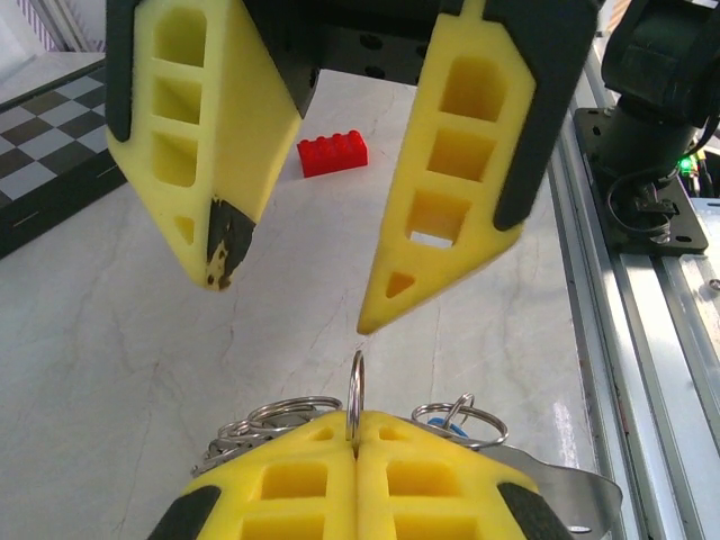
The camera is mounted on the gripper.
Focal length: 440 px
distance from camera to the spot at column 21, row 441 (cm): 27.2
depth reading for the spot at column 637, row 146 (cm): 34.9
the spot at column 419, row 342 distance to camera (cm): 30.1
